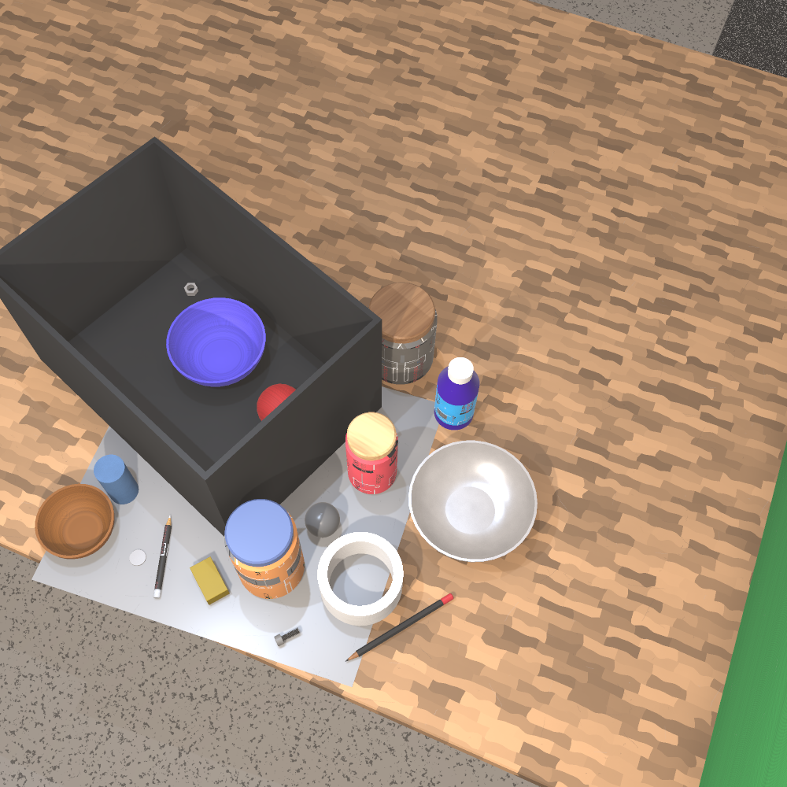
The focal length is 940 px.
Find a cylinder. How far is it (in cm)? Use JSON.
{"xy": [116, 479], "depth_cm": 110.2}
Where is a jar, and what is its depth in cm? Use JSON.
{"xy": [405, 331], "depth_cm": 114.3}
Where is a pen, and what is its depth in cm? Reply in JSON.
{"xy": [162, 559], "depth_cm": 112.6}
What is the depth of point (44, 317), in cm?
119.5
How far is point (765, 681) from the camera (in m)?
0.941
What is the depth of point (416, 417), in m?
1.224
